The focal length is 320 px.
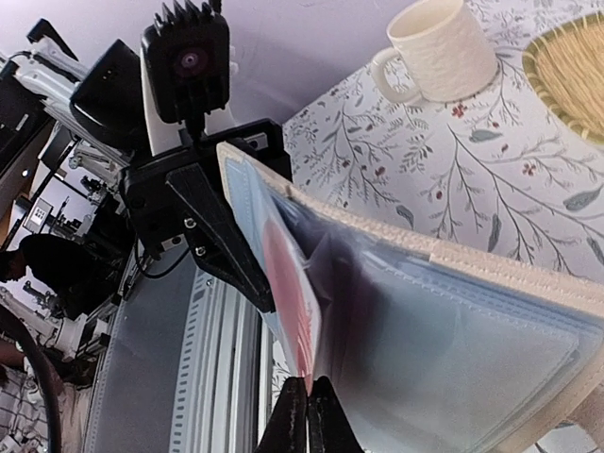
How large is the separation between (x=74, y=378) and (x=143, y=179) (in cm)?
102.5

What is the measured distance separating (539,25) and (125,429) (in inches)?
31.61

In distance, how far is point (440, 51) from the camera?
0.818ft

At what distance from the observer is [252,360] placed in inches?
11.79

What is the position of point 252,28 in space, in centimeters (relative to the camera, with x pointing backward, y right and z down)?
(-48.0, -8.8, -33.8)

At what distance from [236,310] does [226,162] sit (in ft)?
0.88

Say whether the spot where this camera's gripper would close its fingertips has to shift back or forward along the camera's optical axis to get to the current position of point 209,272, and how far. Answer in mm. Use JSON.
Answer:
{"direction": "forward", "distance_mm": 77}

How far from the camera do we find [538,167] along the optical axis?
0.646 feet

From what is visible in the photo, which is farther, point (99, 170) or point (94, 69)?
point (99, 170)

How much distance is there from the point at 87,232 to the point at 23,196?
89.3cm

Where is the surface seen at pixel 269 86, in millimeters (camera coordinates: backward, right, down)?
(-559, -63, -257)

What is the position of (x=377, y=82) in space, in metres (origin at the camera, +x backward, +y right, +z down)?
(-0.310, 0.078, -0.149)

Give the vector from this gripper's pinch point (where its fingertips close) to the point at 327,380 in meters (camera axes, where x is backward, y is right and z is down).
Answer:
(0.007, 0.005, -0.007)

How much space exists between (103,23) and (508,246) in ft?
2.25

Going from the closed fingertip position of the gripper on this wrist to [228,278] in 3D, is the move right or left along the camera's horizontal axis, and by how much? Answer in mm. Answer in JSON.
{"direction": "left", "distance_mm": 39}

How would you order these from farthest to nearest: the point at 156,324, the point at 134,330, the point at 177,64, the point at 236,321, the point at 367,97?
the point at 134,330, the point at 156,324, the point at 367,97, the point at 236,321, the point at 177,64

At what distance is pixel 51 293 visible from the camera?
2147 millimetres

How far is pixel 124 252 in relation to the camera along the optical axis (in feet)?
10.49

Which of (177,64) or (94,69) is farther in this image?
(94,69)

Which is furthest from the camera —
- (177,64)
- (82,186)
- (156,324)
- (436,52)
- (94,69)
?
(82,186)

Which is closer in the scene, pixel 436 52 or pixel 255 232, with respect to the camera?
pixel 255 232

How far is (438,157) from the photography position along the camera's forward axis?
274mm

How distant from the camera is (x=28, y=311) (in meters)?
0.69

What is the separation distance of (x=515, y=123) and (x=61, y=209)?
3.89 meters

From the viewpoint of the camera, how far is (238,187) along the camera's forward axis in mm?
124

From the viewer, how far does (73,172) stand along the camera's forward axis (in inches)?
119.66

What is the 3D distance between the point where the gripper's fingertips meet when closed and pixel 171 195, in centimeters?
12.3
